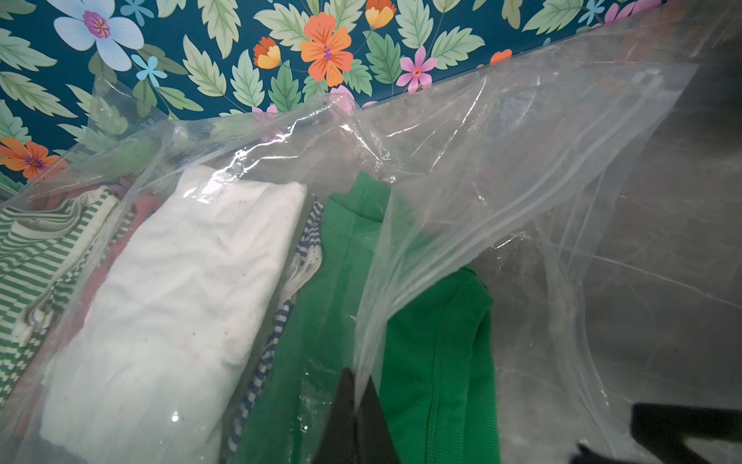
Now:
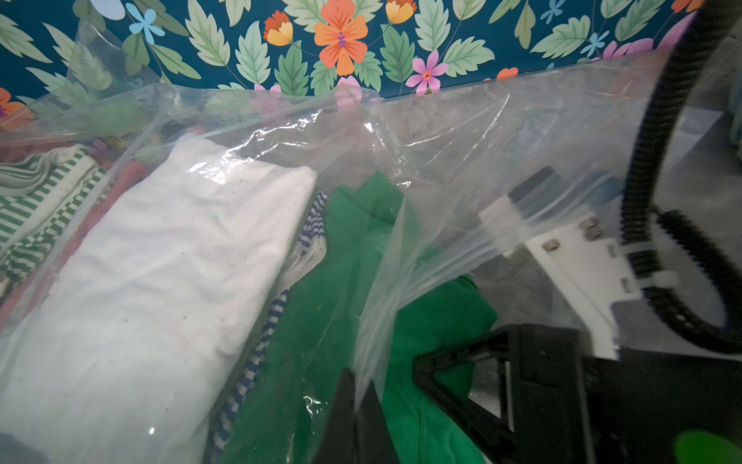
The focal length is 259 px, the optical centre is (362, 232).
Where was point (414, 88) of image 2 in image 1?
[406, 86]
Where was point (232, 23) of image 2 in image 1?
[224, 56]
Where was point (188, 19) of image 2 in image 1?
[185, 59]
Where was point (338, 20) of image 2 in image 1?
[321, 35]
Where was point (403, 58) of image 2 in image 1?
[390, 60]
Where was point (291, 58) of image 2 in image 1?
[282, 78]
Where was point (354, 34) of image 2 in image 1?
[338, 45]
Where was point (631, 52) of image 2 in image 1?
[637, 11]
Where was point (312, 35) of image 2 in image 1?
[299, 53]
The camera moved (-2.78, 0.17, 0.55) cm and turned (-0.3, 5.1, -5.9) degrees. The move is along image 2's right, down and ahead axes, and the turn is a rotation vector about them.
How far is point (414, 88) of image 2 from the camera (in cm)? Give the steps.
Same point in image 1: (406, 86)
Lens distortion: small, but non-square pixels can throw off triangulation
Depth ≈ 40.9 cm
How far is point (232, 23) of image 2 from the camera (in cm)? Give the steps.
Same point in image 1: (224, 56)
Lens distortion: small, but non-square pixels can throw off triangulation
Depth ≈ 32.2 cm
